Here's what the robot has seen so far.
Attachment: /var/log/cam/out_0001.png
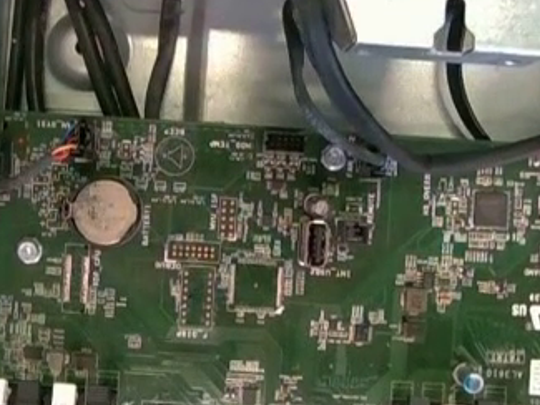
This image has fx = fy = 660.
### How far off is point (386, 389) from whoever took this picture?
8.5 inches

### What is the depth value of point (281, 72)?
8.8 inches

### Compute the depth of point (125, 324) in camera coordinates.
8.2 inches

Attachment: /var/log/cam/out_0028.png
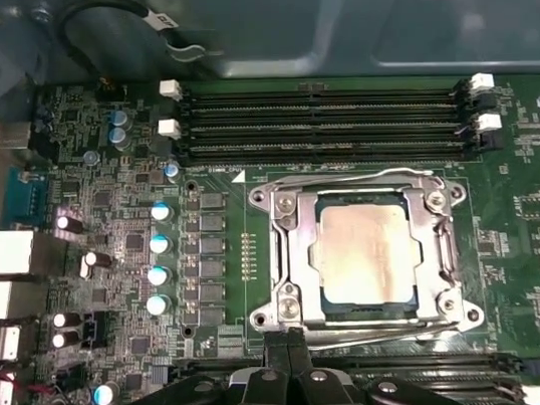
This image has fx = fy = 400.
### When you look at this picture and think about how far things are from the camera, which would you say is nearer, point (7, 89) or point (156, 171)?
point (7, 89)

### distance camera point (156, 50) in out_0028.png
7.1 inches

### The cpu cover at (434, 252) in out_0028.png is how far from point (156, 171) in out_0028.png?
5.2 inches

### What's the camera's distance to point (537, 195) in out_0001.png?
8.6 inches

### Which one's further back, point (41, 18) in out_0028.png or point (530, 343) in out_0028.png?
point (530, 343) in out_0028.png

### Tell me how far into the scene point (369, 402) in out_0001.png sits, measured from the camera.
8.4 inches

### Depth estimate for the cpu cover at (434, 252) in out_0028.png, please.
7.0 inches

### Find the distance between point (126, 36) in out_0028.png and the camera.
6.7 inches

